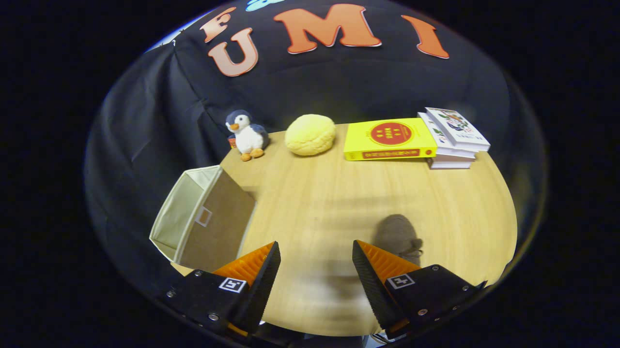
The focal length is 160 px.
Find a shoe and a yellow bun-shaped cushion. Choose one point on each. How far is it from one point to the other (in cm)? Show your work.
Shoe: pixel (397, 239), depth ≈ 21.6 cm
Yellow bun-shaped cushion: pixel (311, 132), depth ≈ 44.9 cm
Offset across the image ≈ 31.0 cm
Depth offset = 44.9 - 21.6 = 23.3 cm
Total distance = sqrt(offset across the image^2 + depth offset^2) = sqrt(31.0^2 + 23.3^2) = 38.8 cm
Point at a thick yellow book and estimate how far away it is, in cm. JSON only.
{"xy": [397, 138], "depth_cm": 39.6}
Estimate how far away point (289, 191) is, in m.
0.440
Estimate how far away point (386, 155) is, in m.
0.402
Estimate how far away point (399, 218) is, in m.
0.247
